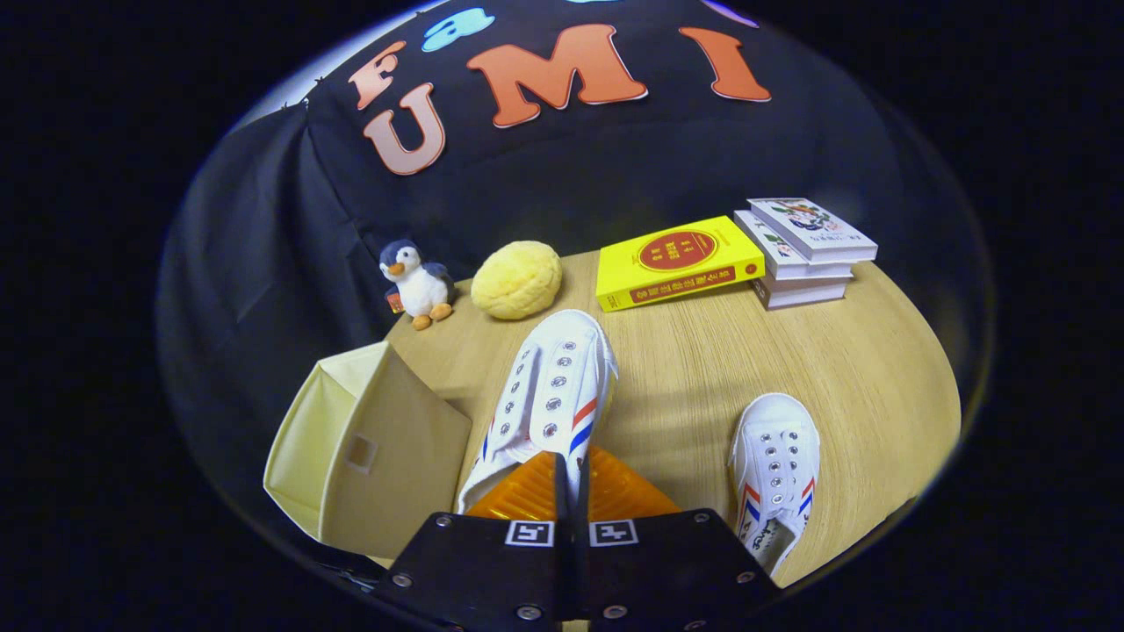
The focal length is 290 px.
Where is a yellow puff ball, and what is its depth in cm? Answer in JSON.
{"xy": [516, 279], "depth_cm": 44.9}
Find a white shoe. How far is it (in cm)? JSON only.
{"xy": [549, 395], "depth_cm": 15.4}
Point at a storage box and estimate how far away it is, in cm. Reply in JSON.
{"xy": [369, 448], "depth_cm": 18.3}
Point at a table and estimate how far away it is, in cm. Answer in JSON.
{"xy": [702, 369], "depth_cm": 31.6}
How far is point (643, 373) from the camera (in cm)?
34.2
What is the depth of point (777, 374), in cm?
27.0
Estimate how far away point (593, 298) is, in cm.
49.6
